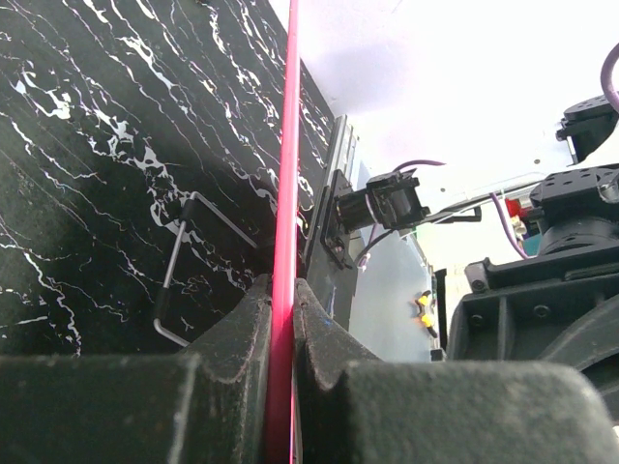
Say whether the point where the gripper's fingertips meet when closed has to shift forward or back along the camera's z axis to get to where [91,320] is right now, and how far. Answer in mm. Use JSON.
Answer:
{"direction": "forward", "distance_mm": 127}

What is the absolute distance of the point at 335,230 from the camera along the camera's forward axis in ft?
2.182

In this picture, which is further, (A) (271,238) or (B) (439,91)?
(B) (439,91)

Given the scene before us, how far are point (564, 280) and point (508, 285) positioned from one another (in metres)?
0.025

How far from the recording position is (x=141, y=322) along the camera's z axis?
311 millimetres

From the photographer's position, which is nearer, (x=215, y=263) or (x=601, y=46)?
(x=215, y=263)

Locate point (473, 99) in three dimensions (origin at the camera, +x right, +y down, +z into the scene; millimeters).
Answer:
(322, -262, 840)

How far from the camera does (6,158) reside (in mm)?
255

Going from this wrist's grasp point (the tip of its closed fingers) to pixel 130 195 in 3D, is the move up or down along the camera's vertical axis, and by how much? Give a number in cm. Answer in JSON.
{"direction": "up", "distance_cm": 4.9}

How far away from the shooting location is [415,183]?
60.8 cm

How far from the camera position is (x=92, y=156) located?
0.313 m

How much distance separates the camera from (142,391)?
3.1 centimetres

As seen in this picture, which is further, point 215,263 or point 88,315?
point 215,263

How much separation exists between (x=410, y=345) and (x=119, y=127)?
716 mm

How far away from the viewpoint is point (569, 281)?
0.193 m

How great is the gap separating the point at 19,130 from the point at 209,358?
276mm

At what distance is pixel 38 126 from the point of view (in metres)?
0.280

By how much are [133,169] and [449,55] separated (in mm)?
661

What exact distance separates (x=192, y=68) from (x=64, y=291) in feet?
0.990

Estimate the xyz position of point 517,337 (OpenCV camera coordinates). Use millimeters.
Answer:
(97, 49, 198)

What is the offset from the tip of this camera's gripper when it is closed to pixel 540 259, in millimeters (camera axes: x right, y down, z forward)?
(127, -5, 67)

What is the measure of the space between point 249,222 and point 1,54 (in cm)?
27.2

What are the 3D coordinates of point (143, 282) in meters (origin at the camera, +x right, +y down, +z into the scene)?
(-0.131, 0.040, 0.323)

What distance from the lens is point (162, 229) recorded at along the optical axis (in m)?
0.357

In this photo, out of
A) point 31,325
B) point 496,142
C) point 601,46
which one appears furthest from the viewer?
point 496,142

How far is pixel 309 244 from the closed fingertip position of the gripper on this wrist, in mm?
441

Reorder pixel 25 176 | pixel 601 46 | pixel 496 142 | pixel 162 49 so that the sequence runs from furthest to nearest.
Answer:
pixel 496 142 → pixel 601 46 → pixel 162 49 → pixel 25 176
